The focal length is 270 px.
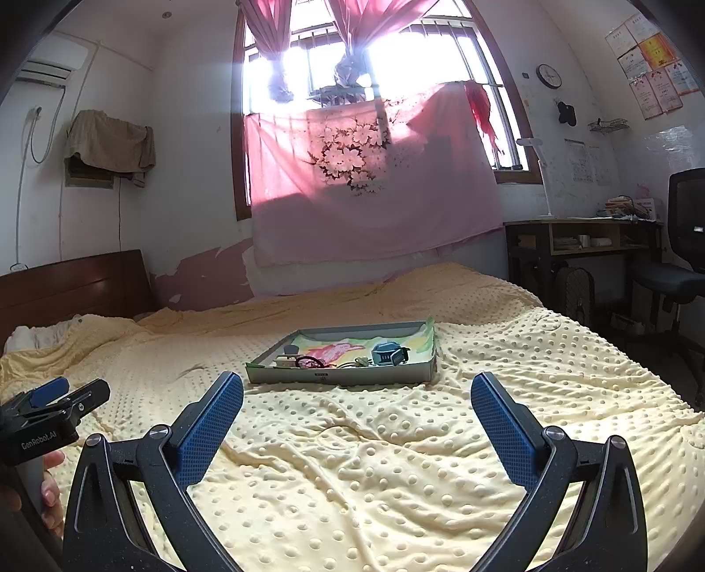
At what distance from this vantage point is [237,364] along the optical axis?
578 mm

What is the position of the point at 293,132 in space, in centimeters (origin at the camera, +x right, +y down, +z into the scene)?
(-34.8, -93.9, 131.0)

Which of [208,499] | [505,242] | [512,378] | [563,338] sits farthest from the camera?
[505,242]

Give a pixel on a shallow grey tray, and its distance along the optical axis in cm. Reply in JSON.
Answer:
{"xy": [339, 376], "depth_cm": 42.9}

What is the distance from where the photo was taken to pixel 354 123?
125.8cm

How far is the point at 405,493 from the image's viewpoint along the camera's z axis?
7.95 inches

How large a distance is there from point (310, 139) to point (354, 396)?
140.4 centimetres

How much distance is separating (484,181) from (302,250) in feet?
3.37

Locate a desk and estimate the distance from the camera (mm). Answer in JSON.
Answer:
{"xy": [582, 238], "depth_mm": 909}

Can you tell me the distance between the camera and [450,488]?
0.627ft

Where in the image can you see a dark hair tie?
(309, 362)

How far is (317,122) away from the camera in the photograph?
1286 millimetres

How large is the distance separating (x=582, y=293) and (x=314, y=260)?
1.32 meters

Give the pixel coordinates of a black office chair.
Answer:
(679,273)

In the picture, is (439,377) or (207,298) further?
(207,298)

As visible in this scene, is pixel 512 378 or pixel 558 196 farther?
pixel 558 196

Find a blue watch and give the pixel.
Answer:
(388,354)

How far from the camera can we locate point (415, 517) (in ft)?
0.56

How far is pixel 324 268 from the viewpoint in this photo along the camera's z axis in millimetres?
1422

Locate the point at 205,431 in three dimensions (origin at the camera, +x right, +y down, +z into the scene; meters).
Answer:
(-0.050, 0.045, 0.072)

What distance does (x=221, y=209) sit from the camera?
1.42 m

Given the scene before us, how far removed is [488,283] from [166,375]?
973mm
